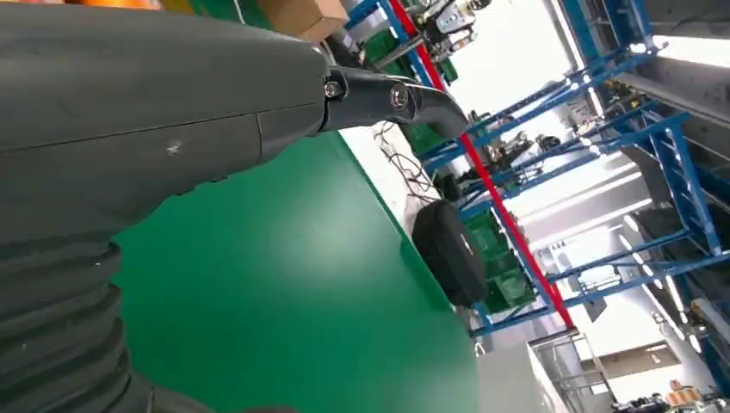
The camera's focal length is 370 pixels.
What is the depth value of the spot at [137, 348]?
Answer:
30.3 centimetres
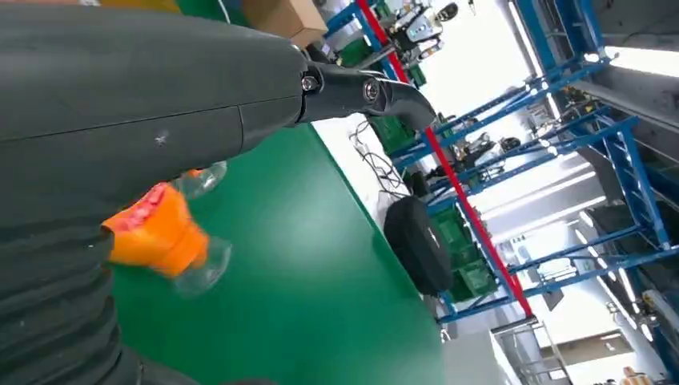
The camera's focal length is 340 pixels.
What is the depth value of the spot at [198, 219]?
Answer:
44.0 centimetres
